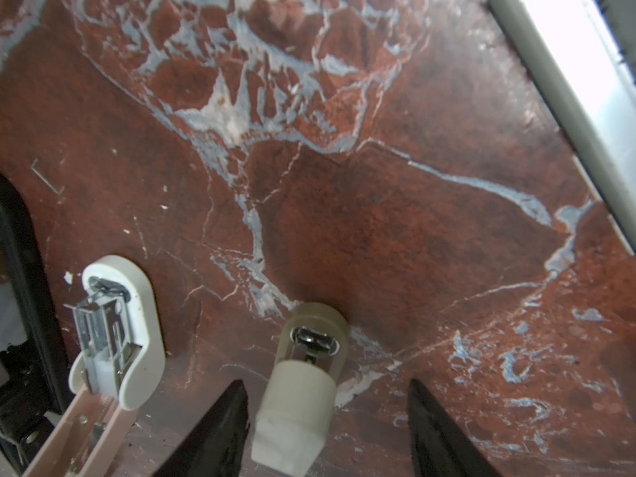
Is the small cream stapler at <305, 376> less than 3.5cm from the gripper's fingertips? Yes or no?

yes

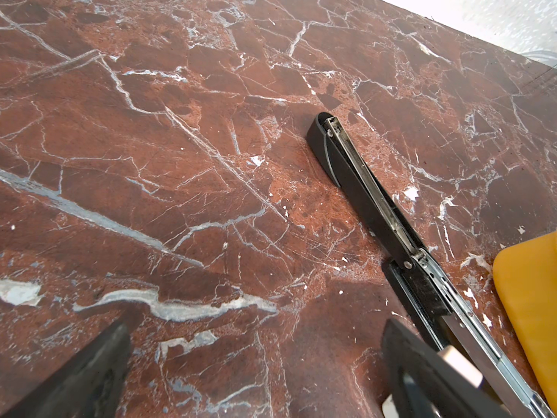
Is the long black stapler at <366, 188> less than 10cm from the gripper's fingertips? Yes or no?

no

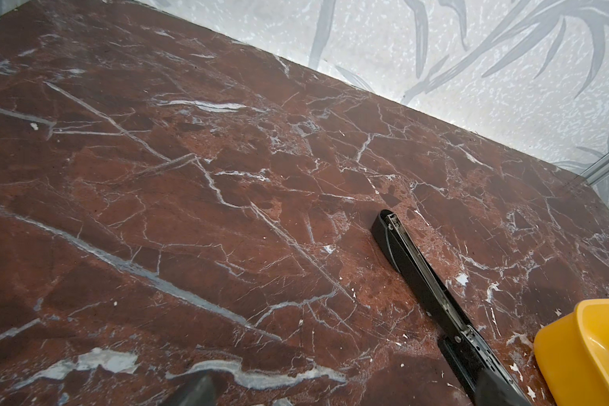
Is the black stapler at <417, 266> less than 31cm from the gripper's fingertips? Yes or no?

yes

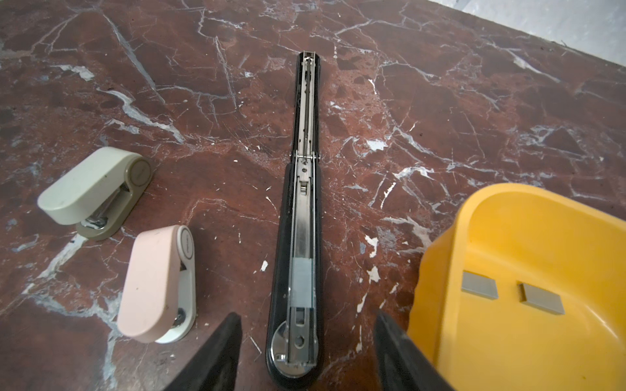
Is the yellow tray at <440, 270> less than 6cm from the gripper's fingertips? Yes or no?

no

